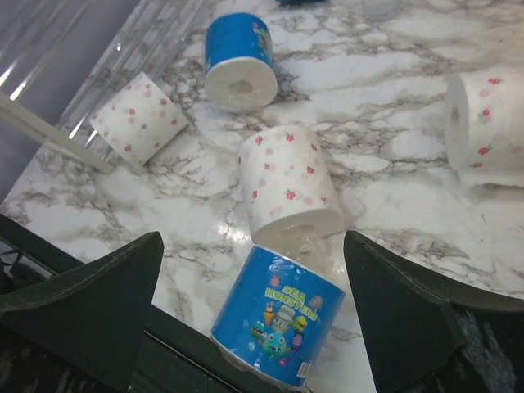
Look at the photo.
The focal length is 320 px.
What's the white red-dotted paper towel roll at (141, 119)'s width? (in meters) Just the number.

0.113

